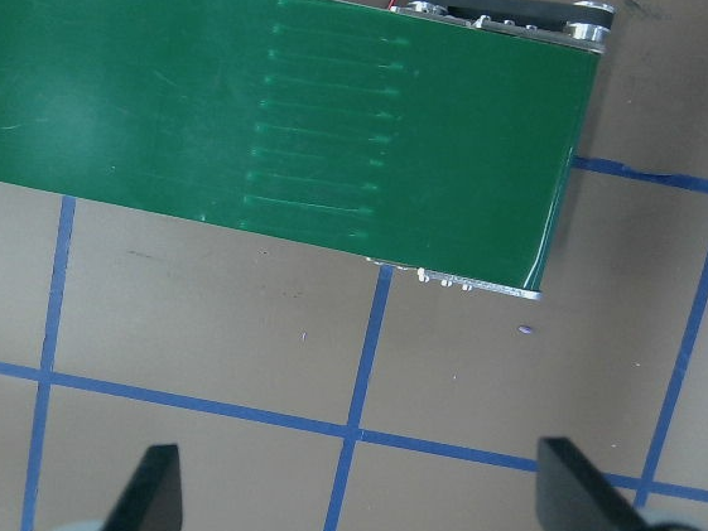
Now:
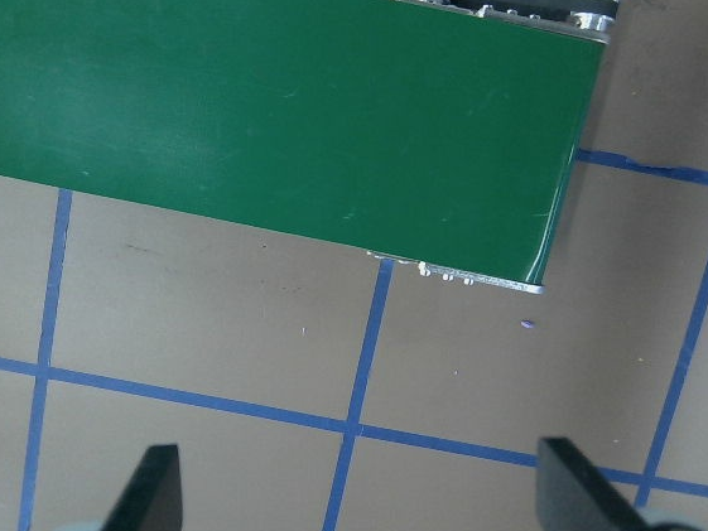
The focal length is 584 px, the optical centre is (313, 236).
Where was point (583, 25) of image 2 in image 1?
[579, 36]
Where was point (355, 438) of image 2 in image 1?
[355, 442]
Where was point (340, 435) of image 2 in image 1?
[340, 440]
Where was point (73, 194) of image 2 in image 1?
[77, 201]
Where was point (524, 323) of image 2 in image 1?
[522, 328]
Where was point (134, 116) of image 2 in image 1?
[137, 125]
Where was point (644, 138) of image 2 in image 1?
[640, 145]
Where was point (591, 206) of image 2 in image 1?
[588, 213]
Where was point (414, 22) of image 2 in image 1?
[413, 33]
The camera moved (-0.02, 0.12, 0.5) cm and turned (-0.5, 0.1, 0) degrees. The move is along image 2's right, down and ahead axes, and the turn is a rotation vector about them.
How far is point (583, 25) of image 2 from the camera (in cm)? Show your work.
Same point in image 1: (579, 36)
Lens distortion: small
Without the rotation = (579, 36) rotated by (0.5, -0.1, 0) degrees = (579, 30)
Parallax in y = 30 − 25 = 5 px, too small to triangulate
Depth ≈ 34.6 cm
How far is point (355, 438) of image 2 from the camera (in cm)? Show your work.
Same point in image 1: (355, 442)
Lens distortion: small
Without the rotation = (355, 442) rotated by (0.5, -0.1, 0) degrees = (354, 436)
Parallax in y = 436 − 438 = -2 px, too small to triangulate
Depth ≈ 46.0 cm
